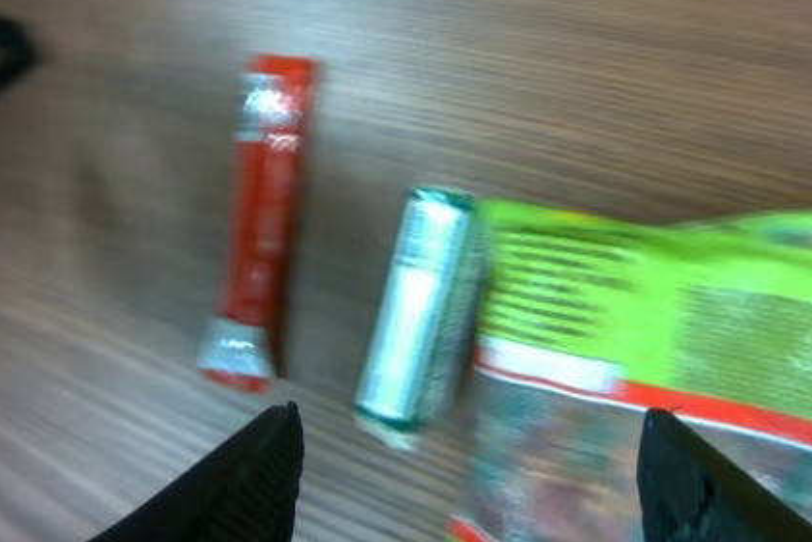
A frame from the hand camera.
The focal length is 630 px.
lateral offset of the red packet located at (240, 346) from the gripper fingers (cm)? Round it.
10 centimetres left.

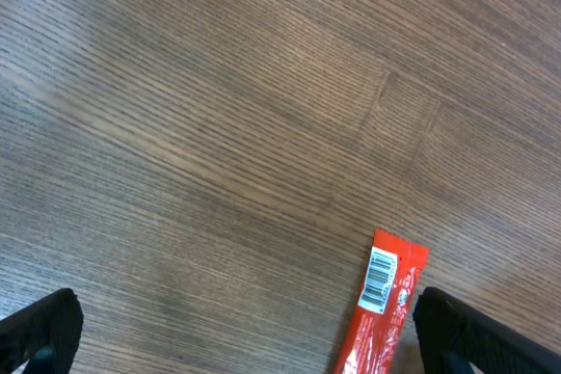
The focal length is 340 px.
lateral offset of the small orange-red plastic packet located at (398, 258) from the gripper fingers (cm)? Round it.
8 centimetres right.

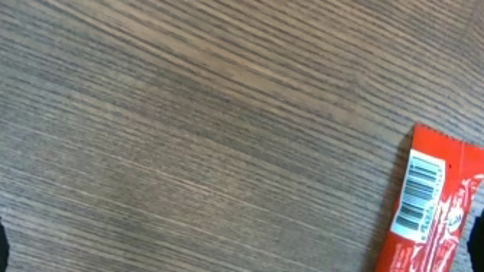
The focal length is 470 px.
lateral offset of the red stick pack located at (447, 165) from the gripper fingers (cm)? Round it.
8 centimetres right.

